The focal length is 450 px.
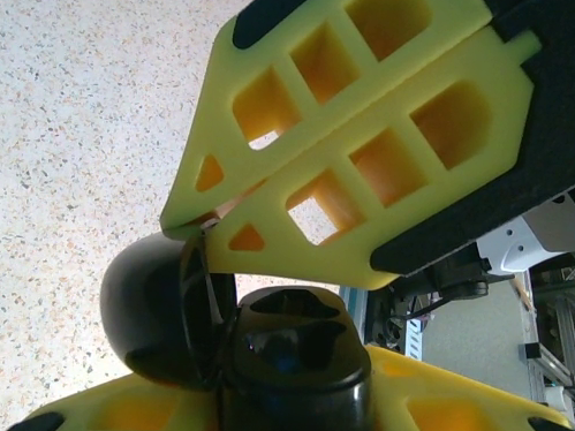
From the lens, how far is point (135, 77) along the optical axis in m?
0.386

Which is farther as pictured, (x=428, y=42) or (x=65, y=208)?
(x=65, y=208)

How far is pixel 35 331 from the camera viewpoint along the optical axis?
277 mm

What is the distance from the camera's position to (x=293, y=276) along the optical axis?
0.242ft

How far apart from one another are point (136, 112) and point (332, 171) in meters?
0.344

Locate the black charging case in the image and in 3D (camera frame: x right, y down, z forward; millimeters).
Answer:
[288,371], at (0, 21, 60)

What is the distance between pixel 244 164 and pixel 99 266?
278mm

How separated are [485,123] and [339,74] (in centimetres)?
2.4

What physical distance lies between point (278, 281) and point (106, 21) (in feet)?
0.920

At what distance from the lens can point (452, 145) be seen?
0.231ft

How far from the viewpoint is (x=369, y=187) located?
69 millimetres

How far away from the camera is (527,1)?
0.200ft

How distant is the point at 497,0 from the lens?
0.203 ft

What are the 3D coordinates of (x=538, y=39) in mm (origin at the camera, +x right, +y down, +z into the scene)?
(35, -24, 61)

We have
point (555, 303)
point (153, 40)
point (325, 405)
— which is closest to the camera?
point (325, 405)

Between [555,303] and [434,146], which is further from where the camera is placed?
[555,303]

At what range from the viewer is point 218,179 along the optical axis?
0.080 metres

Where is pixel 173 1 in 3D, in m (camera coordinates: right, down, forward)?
(-0.116, -0.217, 0.447)
